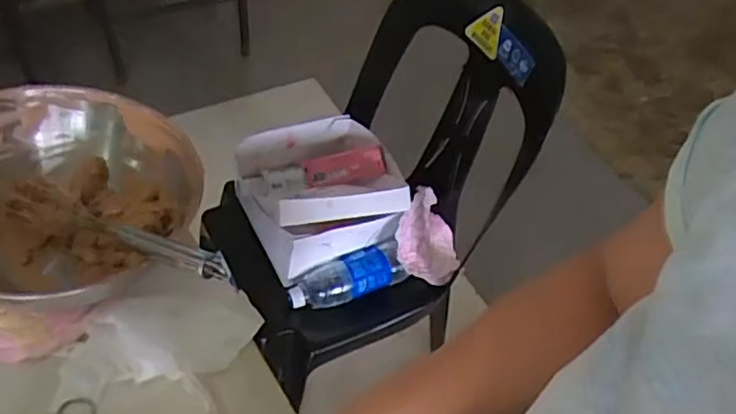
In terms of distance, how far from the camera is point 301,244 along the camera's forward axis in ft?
3.02

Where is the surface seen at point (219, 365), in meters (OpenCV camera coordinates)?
(-0.126, 0.134, 0.535)

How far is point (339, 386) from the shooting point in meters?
1.30

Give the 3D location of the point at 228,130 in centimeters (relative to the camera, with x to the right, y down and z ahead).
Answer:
(-40.8, -22.2, 185.3)

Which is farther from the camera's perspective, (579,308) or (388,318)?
(388,318)

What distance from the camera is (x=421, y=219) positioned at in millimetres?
1023

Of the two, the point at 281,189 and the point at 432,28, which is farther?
the point at 281,189

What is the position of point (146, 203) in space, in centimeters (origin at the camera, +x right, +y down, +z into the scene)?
(-21.0, -0.3, 59.9)

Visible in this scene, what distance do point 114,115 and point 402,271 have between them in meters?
0.51

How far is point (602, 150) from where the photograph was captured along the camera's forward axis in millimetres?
1816

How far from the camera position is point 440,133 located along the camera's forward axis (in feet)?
3.46

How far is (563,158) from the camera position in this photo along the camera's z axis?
1745mm

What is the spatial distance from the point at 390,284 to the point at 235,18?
1.26 metres

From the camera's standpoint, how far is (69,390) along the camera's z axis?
0.51m

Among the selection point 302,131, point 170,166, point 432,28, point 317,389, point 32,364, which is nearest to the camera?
point 32,364

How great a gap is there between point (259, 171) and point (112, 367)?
0.56 meters

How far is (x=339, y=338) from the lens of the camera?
961mm

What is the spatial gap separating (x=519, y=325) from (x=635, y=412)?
0.604ft

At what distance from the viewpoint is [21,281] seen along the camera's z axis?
0.57 metres

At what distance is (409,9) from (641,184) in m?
1.06

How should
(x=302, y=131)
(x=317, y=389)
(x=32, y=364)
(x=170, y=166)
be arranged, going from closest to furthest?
(x=32, y=364), (x=170, y=166), (x=302, y=131), (x=317, y=389)

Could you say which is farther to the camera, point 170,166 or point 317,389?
point 317,389

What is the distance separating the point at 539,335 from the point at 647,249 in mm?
77
